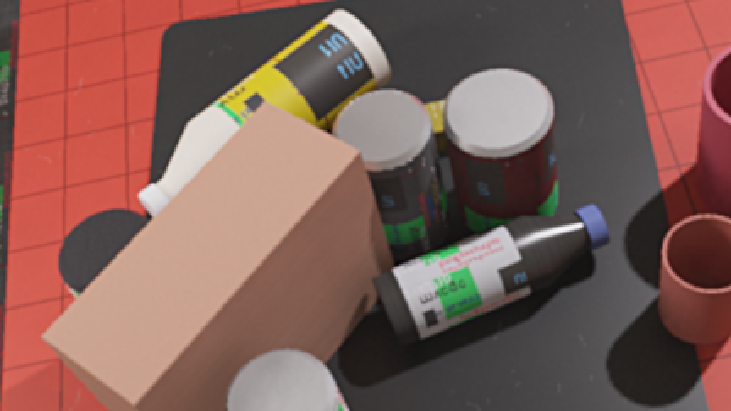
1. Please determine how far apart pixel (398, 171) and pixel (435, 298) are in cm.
8.9
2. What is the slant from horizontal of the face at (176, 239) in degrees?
0
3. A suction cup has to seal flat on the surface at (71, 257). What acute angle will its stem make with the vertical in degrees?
0
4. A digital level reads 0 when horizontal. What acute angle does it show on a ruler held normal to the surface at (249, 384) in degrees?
90
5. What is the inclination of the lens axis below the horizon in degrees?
54
